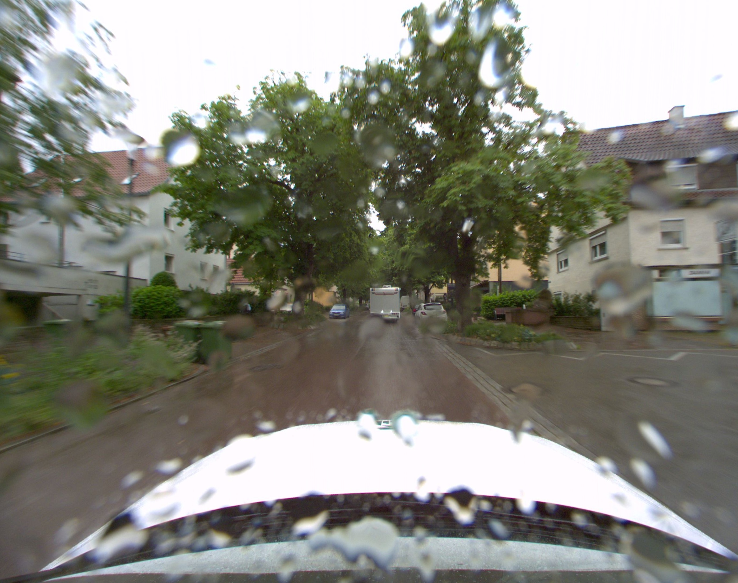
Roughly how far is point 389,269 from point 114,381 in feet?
94.8

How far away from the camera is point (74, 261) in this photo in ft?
61.5

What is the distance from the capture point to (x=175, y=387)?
6.38m

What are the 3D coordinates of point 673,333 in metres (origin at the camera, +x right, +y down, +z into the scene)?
(11.72, 1.60, 11.47)

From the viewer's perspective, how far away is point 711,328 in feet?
39.6

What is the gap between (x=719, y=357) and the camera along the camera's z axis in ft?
23.2

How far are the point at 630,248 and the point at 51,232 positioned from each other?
98.5 feet

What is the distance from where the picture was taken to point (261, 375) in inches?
269

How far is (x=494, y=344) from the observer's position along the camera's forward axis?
10321 millimetres

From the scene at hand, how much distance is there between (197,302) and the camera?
54.7ft

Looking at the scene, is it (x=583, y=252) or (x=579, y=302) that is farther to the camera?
(x=583, y=252)

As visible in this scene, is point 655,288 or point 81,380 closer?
point 81,380

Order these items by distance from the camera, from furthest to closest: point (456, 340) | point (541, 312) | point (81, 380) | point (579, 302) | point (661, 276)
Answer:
point (541, 312)
point (579, 302)
point (661, 276)
point (456, 340)
point (81, 380)

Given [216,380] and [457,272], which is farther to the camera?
[457,272]

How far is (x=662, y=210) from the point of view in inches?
515

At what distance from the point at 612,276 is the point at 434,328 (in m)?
8.15

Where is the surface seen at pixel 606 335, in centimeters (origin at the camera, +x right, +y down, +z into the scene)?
(908, 165, 1149)

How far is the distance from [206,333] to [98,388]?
3387 millimetres

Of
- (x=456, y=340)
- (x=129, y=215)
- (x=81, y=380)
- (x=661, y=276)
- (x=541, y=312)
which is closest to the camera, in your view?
(x=81, y=380)

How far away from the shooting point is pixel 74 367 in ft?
16.3

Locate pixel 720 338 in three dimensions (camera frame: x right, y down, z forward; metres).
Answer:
(11.71, 1.54, 9.85)

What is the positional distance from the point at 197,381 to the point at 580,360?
28.9ft

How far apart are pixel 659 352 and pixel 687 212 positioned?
9.12m
